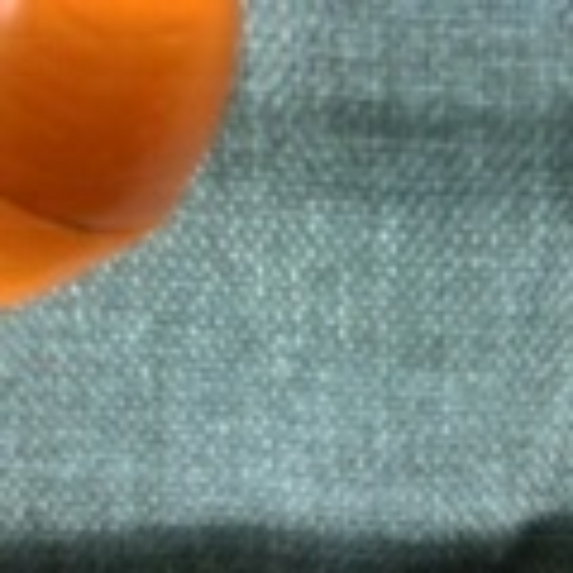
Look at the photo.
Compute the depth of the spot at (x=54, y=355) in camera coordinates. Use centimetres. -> roughly 11.6 cm
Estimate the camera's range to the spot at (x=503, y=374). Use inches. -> roughly 4.6 in
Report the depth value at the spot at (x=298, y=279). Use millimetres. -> roughly 114 mm
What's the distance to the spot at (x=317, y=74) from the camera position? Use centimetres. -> roughly 10.7 cm
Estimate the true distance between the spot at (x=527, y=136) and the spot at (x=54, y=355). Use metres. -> roughly 0.081 m
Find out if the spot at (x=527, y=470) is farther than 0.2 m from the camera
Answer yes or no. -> no
